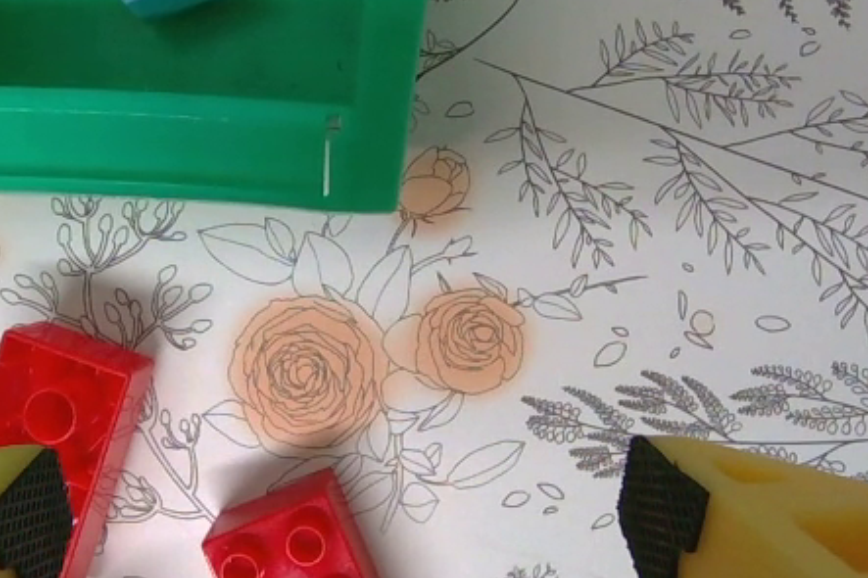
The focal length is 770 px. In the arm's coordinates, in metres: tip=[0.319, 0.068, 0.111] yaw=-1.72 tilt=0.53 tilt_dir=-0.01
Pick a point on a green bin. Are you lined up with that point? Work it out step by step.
Green bin: at (114, 140)
Where the gripper would land: (372, 364)
Offset right in the picture: about -0.050 m
Offset up in the picture: about 0.051 m
Picture right, in the arm's axes = (cos(yaw), sin(yaw)) = (cos(-1.72), sin(-1.72)) = (-0.149, -0.989)
Picture up, in the arm's axes = (-sin(yaw), cos(yaw)) = (0.989, -0.149)
Move = offset right * picture right + offset up * picture up = -0.050 * (-0.149, -0.989) + 0.051 * (0.989, -0.149) = (0.058, 0.042) m
Goal = tip + move = (0.319, 0.068) + (0.058, 0.042) = (0.377, 0.110) m
Length of the move = sqrt(0.058^2 + 0.042^2) = 0.072 m
Lined up (within 0.02 m)? 0.072 >= 0.02, so no
